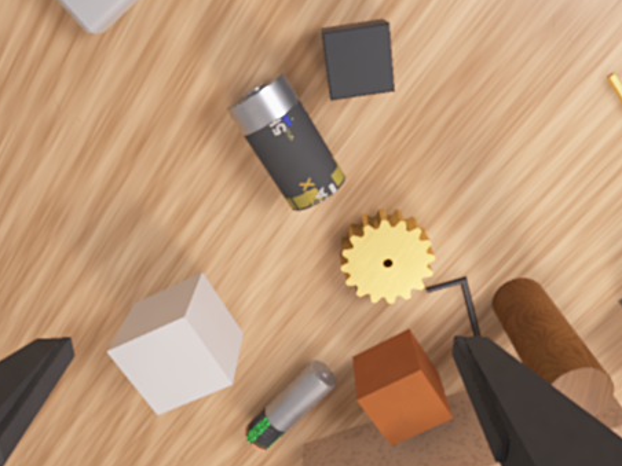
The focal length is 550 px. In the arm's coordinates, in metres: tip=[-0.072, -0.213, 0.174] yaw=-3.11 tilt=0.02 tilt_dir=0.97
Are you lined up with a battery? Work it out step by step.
Battery: at (288, 143)
Spot straight below the gripper: (292, 147)
Offset right in the image ≈ -0.002 m
Offset up in the image ≈ 0.001 m
Image right, in the arm's axes = (cos(yaw), sin(yaw)) = (cos(-3.11), sin(-3.11)) = (-1.000, -0.032)
Image up, in the arm's axes = (-sin(yaw), cos(yaw)) = (0.032, -1.000)
Move = offset right · image right + offset up · image up = -0.002 · (-1.000, -0.032) + 0.001 · (0.032, -1.000) = (0.002, -0.001) m
Goal = tip + move = (-0.072, -0.213) + (0.002, -0.001) = (-0.070, -0.214) m
Length of the move = √(0.002² + (-0.001)²) = 0.002 m
Lined up (within 0.02 m)? 0.002 < 0.02, so yes
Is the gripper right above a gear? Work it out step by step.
Gear: at (385, 256)
Spot straight below the gripper: (292, 147)
Offset right in the image ≈ 0.050 m
Offset up in the image ≈ -0.066 m
Image right, in the arm's axes = (cos(yaw), sin(yaw)) = (cos(-3.11), sin(-3.11)) = (-1.000, -0.032)
Image up, in the arm's axes = (-sin(yaw), cos(yaw)) = (0.032, -1.000)
Move = offset right · image right + offset up · image up = 0.050 · (-1.000, -0.032) + (-0.066) · (0.032, -1.000) = (-0.052, 0.064) m
Goal = tip + move = (-0.072, -0.213) + (-0.052, 0.064) = (-0.124, -0.149) m
Length of the move = √((-0.052)² + 0.064²) = 0.082 m
Lined up (within 0.02 m)? 0.082 ≥ 0.02, so no
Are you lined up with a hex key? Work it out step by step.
Hex key: at (467, 298)
Spot straight below the gripper: (292, 147)
Offset right in the image ≈ 0.103 m
Offset up in the image ≈ -0.100 m
Image right, in the arm's axes = (cos(yaw), sin(yaw)) = (cos(-3.11), sin(-3.11)) = (-1.000, -0.032)
Image up, in the arm's axes = (-sin(yaw), cos(yaw)) = (0.032, -1.000)
Move = offset right · image right + offset up · image up = 0.103 · (-1.000, -0.032) + (-0.100) · (0.032, -1.000) = (-0.106, 0.097) m
Goal = tip + move = (-0.072, -0.213) + (-0.106, 0.097) = (-0.178, -0.116) m
Length of the move = √((-0.106)² + 0.097²) = 0.144 m
Lined up (within 0.02 m)? 0.144 ≥ 0.02, so no
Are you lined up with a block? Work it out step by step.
Block: at (178, 344)
Spot straight below the gripper: (292, 147)
Offset right in the image ≈ -0.061 m
Offset up in the image ≈ -0.103 m
Image right, in the arm's axes = (cos(yaw), sin(yaw)) = (cos(-3.11), sin(-3.11)) = (-1.000, -0.032)
Image up, in the arm's axes = (-sin(yaw), cos(yaw)) = (0.032, -1.000)
Move = offset right · image right + offset up · image up = -0.061 · (-1.000, -0.032) + (-0.103) · (0.032, -1.000) = (0.058, 0.105) m
Goal = tip + move = (-0.072, -0.213) + (0.058, 0.105) = (-0.014, -0.108) m
Length of the move = √(0.058² + 0.105²) = 0.120 m
Lined up (within 0.02 m)? 0.120 ≥ 0.02, so no
